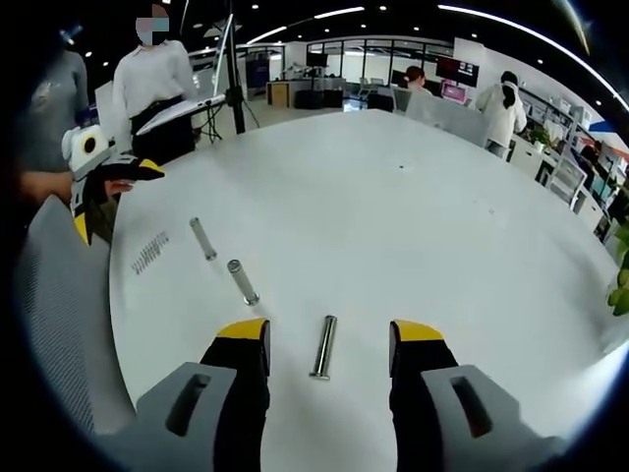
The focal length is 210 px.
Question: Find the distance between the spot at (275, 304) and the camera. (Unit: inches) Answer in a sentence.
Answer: The distance from the camera to the spot at (275, 304) is 7.4 in.

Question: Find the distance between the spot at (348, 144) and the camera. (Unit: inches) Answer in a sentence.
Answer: The distance from the camera to the spot at (348, 144) is 19.9 in.

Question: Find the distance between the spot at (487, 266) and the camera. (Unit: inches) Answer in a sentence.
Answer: The distance from the camera to the spot at (487, 266) is 8.5 in.

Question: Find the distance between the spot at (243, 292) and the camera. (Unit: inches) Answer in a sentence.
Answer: The distance from the camera to the spot at (243, 292) is 6.8 in.

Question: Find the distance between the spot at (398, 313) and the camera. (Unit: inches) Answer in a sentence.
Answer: The distance from the camera to the spot at (398, 313) is 7.1 in.

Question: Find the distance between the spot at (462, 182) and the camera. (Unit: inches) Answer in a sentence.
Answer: The distance from the camera to the spot at (462, 182) is 15.4 in.

